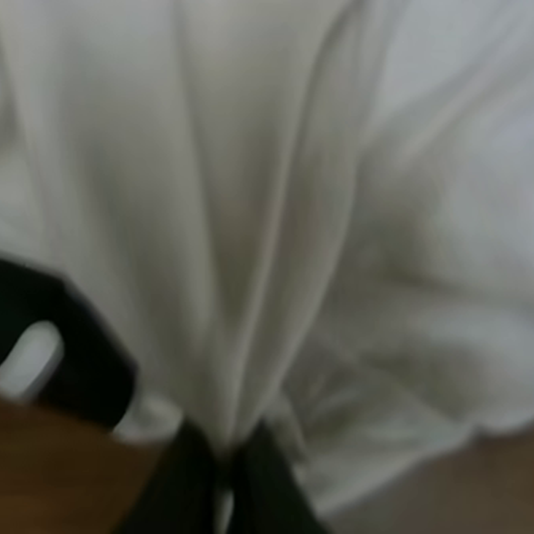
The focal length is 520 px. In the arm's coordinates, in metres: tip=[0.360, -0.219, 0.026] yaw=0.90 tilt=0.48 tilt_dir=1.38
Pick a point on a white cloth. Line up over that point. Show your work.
White cloth: pixel (363, 170)
Where the gripper would land: (153, 342)
Error right in the image: about 0.066 m
Error up in the image: about 0.042 m
Image right, in the arm's axes = (cos(yaw), sin(yaw)) = (cos(0.90), sin(0.90)) = (0.622, 0.783)
Image up, in the arm's axes = (-sin(yaw), cos(yaw)) = (-0.783, 0.622)
Move = error right * image right + error up * image up = 0.066 * (0.622, 0.783) + 0.042 * (-0.783, 0.622) = (0.008, 0.078) m
Goal = tip + move = (0.360, -0.219) + (0.008, 0.078) = (0.368, -0.141) m
Length of the move = sqrt(0.008^2 + 0.078^2) = 0.078 m
Lined up before moving (within 0.02 m)? 0.078 >= 0.02, so no
